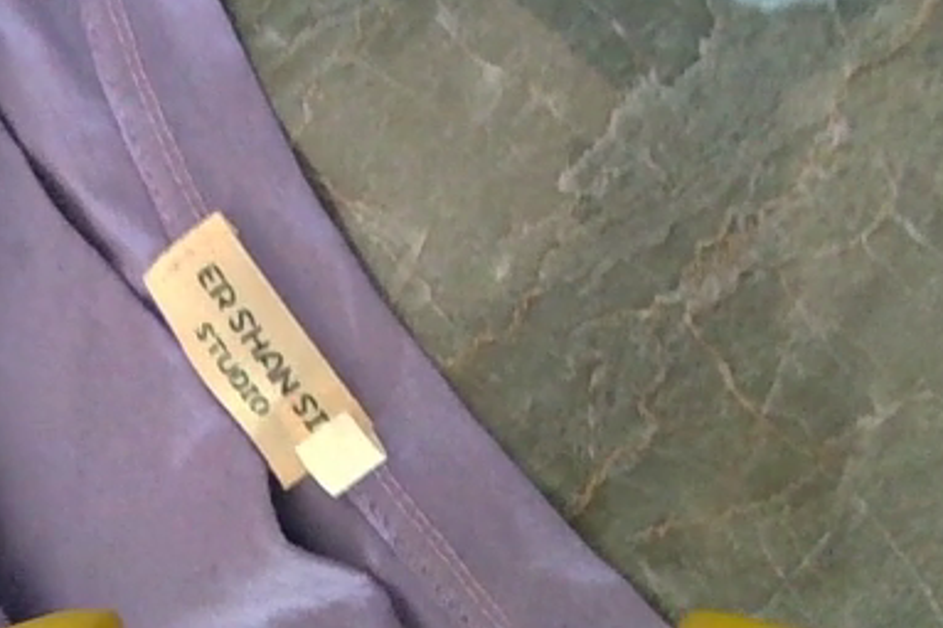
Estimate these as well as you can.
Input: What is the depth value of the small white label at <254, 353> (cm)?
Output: 14.3
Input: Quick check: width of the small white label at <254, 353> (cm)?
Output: 1.7
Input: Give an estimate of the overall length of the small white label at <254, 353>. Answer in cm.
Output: 4.5
